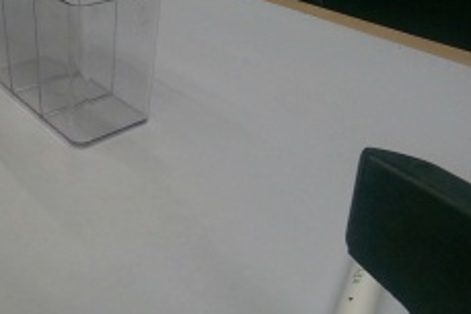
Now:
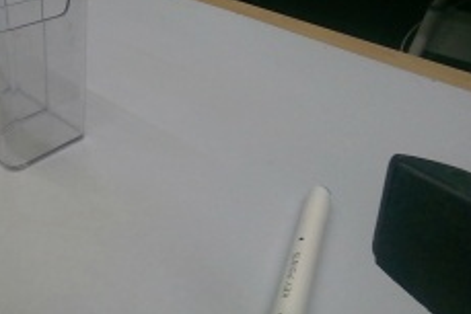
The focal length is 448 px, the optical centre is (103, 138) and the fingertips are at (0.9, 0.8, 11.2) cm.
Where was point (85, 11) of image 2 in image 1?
out of view
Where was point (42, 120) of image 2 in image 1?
[107, 102]
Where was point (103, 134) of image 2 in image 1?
[168, 119]
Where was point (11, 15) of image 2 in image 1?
out of view
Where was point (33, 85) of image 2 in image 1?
[101, 69]
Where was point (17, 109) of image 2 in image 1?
[84, 92]
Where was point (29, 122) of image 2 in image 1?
[96, 104]
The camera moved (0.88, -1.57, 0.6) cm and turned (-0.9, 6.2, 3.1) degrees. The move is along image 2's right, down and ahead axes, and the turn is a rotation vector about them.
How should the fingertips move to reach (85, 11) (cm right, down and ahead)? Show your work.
In image 1: out of view, so can't triangulate
Estimated depth ≈ 24.0 cm
Right of the camera = (x - centre x) × depth / focal length = (85 - 103) × 24.0 / 448 = -1.0 cm
Down from the camera = (y - centre y) × depth / focal length = (11 - 138) × 24.0 / 448 = -6.8 cm
From the fingertips = (right, down, depth) - fingertips = (-1.0, -6.8, 24.0) - (0.9, 0.8, 11.2) = (-1.9, -7.6, 12.8) cm
Between the fingers? no
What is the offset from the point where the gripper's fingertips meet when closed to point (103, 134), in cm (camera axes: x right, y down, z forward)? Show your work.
In image 1: (168, 119)
Lens distortion: small
With the camera's turn undone = (168, 119) rotated by (0.9, -6.2, -3.1) degrees = (118, 110)
Shift in y = 110 - 134 = -24 px
Pixels from centre = 110 - 138 = -28 px
Depth = (focal length × move down - pixels from centre × move ahead) / shift = (448 × (-1.57) - (-28) × 0.6) / (-24) = (-703.36 - (-16.8)) / (-24) = -686.56 / (-24) = 28.6 cm
Right of the camera = (x - centre x) × depth / focal length = (103 - 103) × 28.6 / 448 = 0.0 cm
Down from the camera = (y - centre y) × depth / focal length = (134 - 138) × 28.6 / 448 = -0.3 cm
From the fingertips = (right, down, depth) - fingertips = (0.0, -0.3, 28.6) - (0.9, 0.8, 11.2) = (-0.9, -1.1, 17.4) cm
Between the fingers? no
